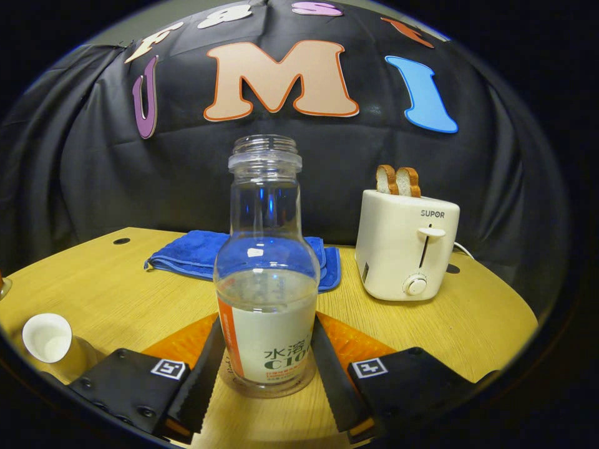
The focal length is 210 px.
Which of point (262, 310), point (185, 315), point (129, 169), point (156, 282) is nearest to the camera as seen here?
point (262, 310)

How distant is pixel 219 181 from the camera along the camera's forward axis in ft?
1.507

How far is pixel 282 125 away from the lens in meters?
0.399

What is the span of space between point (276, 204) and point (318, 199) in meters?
0.363

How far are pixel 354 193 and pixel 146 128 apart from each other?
628 mm

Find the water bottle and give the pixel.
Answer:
(266,293)

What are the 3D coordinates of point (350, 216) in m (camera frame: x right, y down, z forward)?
(0.123, -0.021, 0.462)

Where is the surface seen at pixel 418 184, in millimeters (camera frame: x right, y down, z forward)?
(289, -109, 406)

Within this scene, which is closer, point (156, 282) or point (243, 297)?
point (243, 297)

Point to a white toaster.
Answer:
(407,249)

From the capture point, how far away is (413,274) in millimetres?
227

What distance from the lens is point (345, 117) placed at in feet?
1.244

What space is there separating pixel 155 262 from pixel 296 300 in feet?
1.156

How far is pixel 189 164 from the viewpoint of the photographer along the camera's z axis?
1.470ft

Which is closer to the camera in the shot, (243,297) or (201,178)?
(243,297)

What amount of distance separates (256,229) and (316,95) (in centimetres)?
43.8

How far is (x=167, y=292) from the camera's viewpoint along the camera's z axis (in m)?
0.239

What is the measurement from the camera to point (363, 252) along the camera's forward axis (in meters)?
0.328

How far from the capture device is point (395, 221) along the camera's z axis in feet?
0.749

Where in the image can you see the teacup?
(47, 337)
